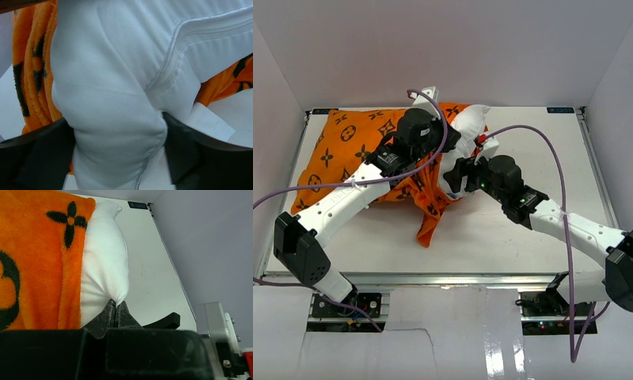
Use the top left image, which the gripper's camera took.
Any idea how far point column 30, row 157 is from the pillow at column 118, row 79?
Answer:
Approximately 2.5 in.
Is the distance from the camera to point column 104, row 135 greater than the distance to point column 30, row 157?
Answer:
Yes.
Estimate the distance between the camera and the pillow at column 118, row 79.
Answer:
Approximately 3.8 in.
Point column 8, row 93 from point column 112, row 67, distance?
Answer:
Approximately 22.3 in.
